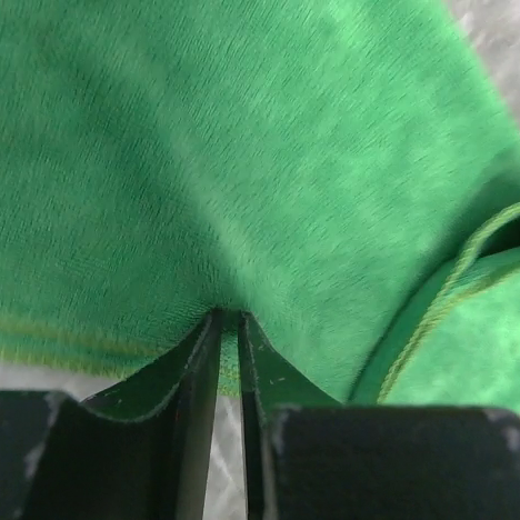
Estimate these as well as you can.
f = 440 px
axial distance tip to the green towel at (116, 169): 0.01 m
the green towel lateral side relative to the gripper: left
